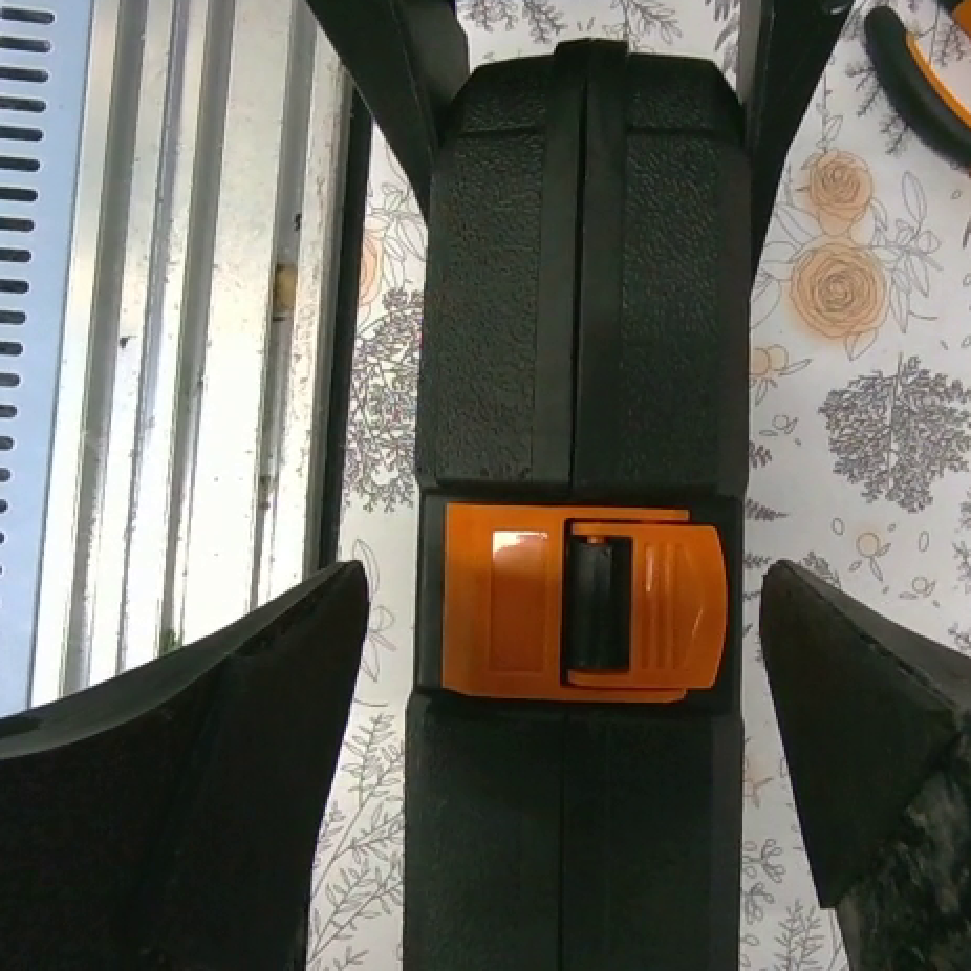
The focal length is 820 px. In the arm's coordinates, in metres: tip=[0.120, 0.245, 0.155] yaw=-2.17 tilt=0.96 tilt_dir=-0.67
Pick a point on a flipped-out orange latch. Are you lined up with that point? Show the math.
Flipped-out orange latch: at (508, 552)
Going straight down, the gripper lands at: (560, 578)
Gap right in the image: about -0.010 m
Gap up in the image: about 0.005 m
Image right, in the arm's axes = (cos(yaw), sin(yaw)) = (cos(-2.17), sin(-2.17)) = (-0.564, -0.826)
Image up, in the arm's axes = (-sin(yaw), cos(yaw)) = (0.826, -0.564)
Move = gap right * image right + gap up * image up = -0.010 * (-0.564, -0.826) + 0.005 * (0.826, -0.564) = (0.010, 0.005) m
New position = tip + move = (0.120, 0.245) + (0.010, 0.005) = (0.130, 0.250) m
Distance to move = sqrt(0.010^2 + 0.005^2) = 0.011 m
Lined up (within 0.02 m)? 0.011 < 0.02, so yes
